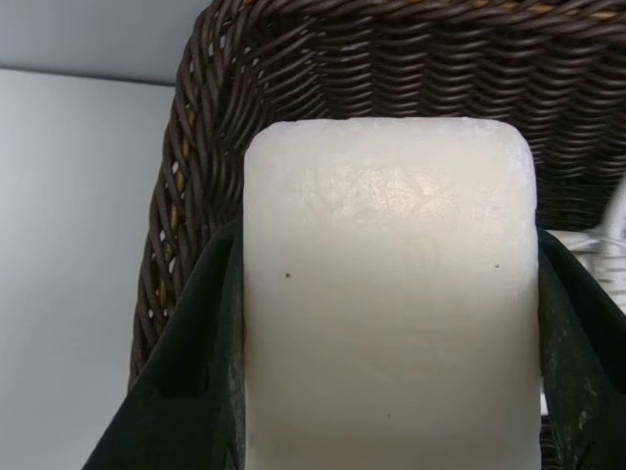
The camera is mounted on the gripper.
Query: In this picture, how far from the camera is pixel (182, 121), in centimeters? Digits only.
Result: 17.4
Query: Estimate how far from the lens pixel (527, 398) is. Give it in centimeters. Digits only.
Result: 10.7
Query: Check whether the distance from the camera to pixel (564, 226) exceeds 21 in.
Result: No
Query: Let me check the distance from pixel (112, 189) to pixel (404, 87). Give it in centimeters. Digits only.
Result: 16.9
